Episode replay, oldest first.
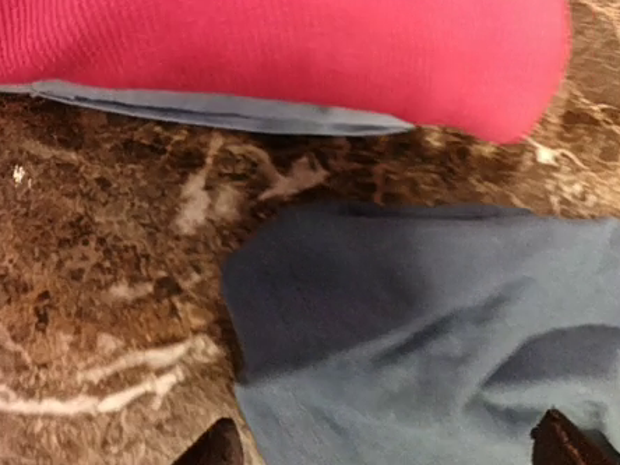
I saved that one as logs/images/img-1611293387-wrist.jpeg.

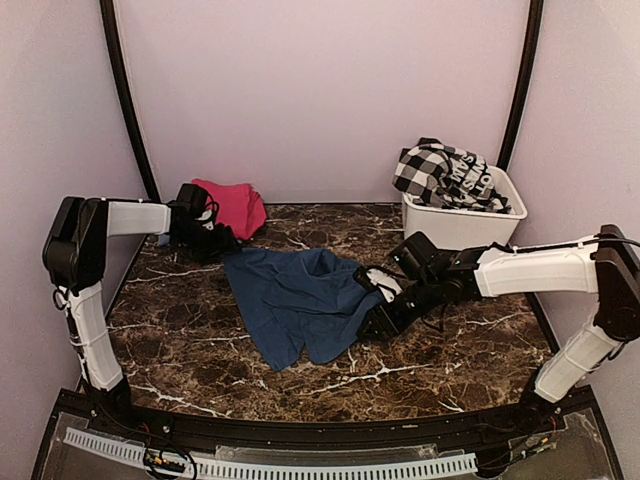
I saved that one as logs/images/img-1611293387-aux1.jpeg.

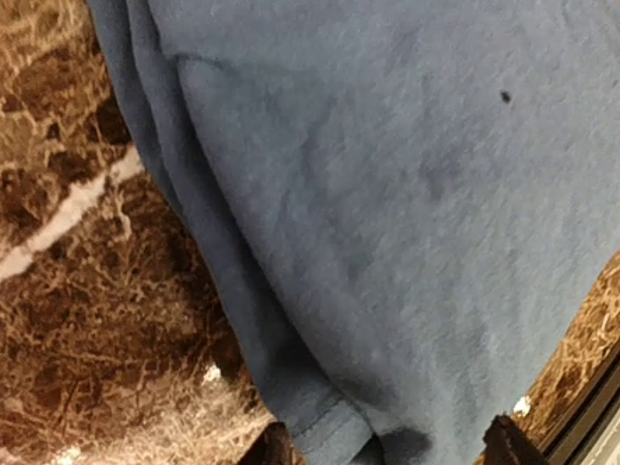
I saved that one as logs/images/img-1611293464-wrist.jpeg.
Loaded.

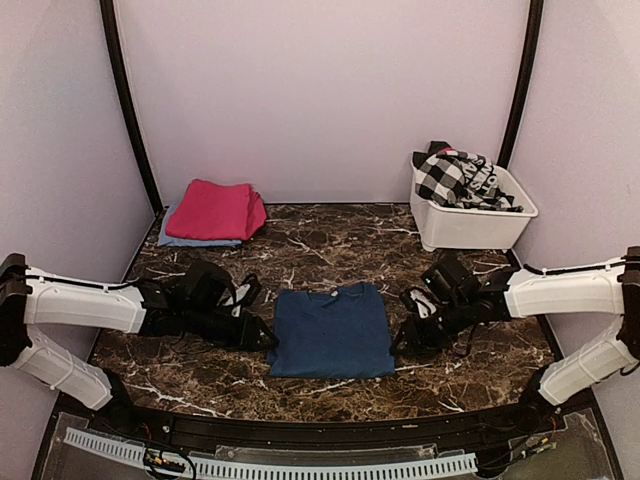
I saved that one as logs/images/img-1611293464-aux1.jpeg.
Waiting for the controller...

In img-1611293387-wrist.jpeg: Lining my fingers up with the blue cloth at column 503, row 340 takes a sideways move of 40 mm to the right.
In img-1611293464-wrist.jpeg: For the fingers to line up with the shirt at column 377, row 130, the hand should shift 3 mm to the left.
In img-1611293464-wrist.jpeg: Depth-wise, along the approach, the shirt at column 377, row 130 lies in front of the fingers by 64 mm.
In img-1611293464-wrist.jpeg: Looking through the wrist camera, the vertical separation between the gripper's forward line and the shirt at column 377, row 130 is 48 mm up.
